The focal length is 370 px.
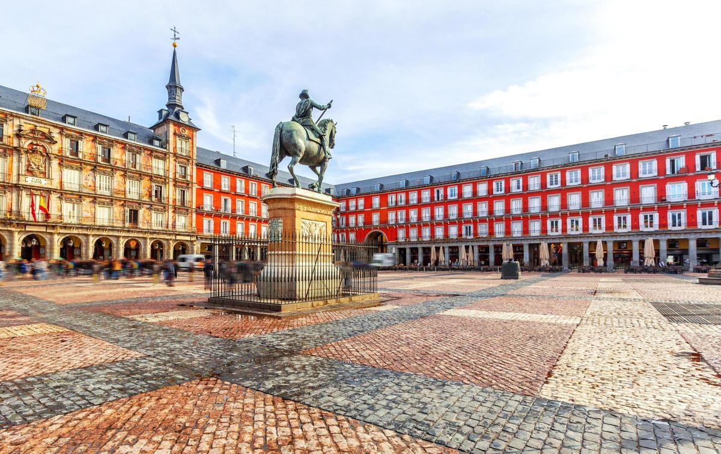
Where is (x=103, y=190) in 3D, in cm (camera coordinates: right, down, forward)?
(-2427, -349, 3541)

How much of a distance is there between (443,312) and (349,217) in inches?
1955

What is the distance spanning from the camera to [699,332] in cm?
655

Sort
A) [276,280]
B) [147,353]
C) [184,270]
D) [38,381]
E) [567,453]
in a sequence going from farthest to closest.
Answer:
[184,270] > [276,280] > [147,353] > [38,381] > [567,453]

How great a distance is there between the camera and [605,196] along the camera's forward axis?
127ft

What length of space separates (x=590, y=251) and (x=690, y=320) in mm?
38770

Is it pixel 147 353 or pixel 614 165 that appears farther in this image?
pixel 614 165

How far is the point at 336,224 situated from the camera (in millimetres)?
59125

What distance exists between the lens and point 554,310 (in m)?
9.52

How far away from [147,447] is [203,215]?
44.0 metres

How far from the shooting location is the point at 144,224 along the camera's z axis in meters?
37.7

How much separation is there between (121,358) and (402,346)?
381 centimetres

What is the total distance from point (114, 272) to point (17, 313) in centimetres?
1597

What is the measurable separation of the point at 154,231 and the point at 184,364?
38.1 m

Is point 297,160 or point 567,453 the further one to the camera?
point 297,160

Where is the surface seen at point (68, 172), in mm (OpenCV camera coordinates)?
(-25808, -4864, 33156)

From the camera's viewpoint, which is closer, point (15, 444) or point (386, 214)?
point (15, 444)

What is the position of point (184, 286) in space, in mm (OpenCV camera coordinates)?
(-8185, 2784, 17453)

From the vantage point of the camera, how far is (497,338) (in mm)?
6125

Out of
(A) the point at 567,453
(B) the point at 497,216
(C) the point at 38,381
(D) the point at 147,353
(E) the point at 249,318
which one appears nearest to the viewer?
(A) the point at 567,453

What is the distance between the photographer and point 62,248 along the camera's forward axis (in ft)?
109

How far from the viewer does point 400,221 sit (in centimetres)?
5344

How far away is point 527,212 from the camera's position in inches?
1709
